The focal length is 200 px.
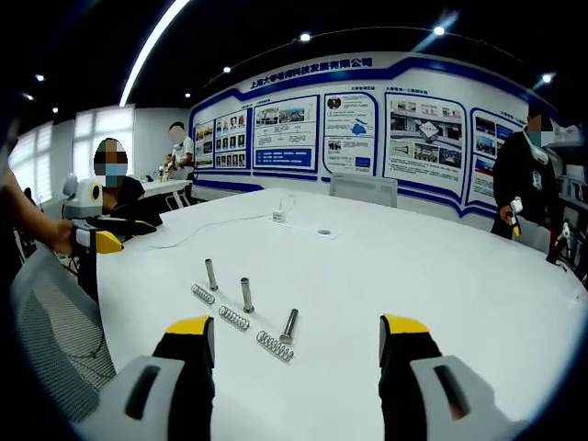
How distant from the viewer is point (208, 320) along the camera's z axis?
0.424 ft

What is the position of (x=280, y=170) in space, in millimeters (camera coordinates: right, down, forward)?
(-243, -829, 2720)

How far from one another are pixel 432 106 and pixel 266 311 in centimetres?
229.0

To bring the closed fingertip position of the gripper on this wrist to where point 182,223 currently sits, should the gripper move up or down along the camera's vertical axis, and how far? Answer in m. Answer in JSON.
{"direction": "up", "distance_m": 0.076}

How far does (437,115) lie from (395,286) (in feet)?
6.800

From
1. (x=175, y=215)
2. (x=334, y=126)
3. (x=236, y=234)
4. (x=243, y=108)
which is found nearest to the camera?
(x=236, y=234)

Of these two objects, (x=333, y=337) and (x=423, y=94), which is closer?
(x=333, y=337)

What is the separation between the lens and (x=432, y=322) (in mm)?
226

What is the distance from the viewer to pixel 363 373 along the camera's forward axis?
6.53 inches

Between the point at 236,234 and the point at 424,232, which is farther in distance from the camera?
the point at 424,232

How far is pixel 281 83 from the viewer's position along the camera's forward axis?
2244 millimetres

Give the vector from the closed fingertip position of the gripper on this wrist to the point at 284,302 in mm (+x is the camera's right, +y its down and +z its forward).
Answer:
(-25, 57, 164)

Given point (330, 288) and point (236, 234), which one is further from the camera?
point (236, 234)

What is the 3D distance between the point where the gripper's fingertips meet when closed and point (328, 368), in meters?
0.117

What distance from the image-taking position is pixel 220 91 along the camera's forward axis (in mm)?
2957

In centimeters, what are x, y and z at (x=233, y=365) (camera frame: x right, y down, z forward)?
(-7.4, 15.9, 17.4)

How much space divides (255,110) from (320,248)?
2.969 m

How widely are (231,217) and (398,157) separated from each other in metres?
1.847

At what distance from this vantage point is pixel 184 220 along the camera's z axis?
0.651m

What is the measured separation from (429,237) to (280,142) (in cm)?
245.3

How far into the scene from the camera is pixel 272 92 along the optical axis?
2374 mm

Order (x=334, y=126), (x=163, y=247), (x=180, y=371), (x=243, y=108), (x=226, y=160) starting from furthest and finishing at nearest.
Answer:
(x=226, y=160), (x=243, y=108), (x=334, y=126), (x=163, y=247), (x=180, y=371)

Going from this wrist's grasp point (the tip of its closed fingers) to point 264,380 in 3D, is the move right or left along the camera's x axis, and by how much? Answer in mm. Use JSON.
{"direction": "left", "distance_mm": 40}

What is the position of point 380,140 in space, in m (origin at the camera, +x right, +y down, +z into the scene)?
(0.909, -0.956, 1.824)

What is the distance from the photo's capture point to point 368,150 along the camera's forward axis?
1.942 metres

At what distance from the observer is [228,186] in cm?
352.6

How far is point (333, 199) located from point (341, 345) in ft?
3.014
